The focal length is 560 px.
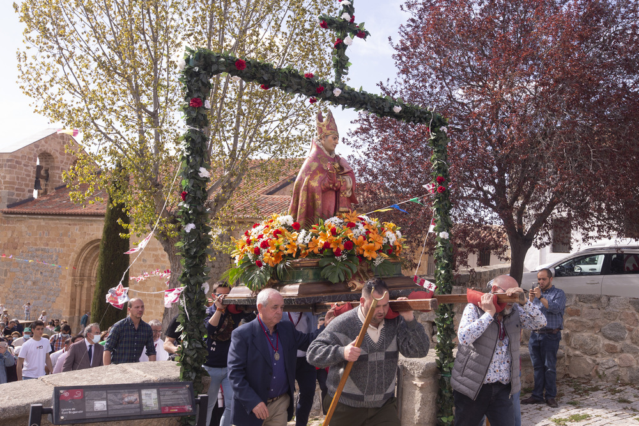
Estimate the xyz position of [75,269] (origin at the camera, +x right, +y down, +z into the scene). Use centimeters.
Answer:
(-1071, 249, 2475)

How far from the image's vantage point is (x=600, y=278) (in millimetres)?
11086

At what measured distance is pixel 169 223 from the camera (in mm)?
13664

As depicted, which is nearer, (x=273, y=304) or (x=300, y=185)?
(x=273, y=304)

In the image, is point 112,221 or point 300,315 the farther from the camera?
point 112,221

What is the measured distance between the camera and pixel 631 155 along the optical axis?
911 cm

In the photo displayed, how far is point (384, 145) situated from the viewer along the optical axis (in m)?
11.1

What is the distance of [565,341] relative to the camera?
8.82 meters

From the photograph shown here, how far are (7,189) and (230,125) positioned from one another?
18.2m

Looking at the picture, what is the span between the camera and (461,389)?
468 cm

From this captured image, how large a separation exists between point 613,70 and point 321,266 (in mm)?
7383

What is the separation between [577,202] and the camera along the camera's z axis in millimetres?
9789

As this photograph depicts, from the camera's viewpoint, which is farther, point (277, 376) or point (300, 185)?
point (300, 185)

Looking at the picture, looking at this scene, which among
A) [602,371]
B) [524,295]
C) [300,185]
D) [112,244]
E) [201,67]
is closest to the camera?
[524,295]

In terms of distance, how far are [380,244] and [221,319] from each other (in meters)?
1.79

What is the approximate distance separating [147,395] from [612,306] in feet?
23.8

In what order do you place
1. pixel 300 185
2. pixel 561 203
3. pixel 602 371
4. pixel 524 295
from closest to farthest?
1. pixel 524 295
2. pixel 300 185
3. pixel 602 371
4. pixel 561 203

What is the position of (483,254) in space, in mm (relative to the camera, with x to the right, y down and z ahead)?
(3257, 825, 11219)

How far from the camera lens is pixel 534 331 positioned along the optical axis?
783 cm

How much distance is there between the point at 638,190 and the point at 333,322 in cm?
781

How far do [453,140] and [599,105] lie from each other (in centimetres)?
245

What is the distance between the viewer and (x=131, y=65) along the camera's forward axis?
546 inches

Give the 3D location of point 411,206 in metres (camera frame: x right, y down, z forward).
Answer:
(1.75, -0.12, 10.77)
